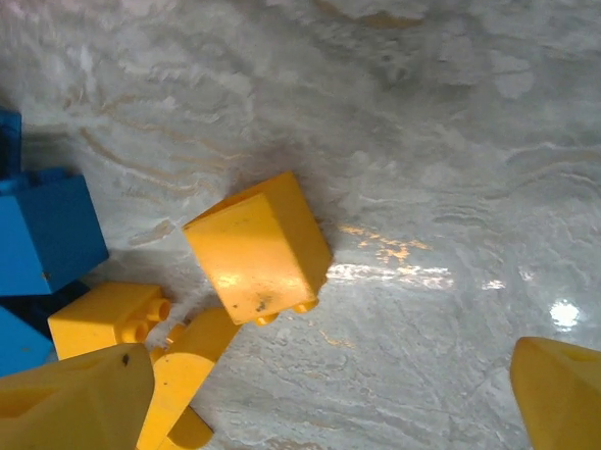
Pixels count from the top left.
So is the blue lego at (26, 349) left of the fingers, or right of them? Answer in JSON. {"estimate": "left"}
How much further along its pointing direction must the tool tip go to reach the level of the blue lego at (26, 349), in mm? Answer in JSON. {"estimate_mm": 50}
